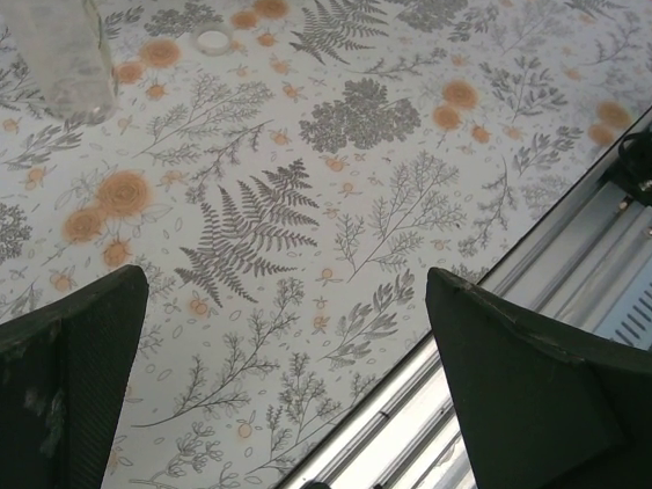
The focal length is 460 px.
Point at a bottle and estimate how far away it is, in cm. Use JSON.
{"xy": [46, 5], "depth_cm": 31.5}
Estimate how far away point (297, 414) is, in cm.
32.6
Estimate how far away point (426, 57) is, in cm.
51.7
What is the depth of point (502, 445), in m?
0.099
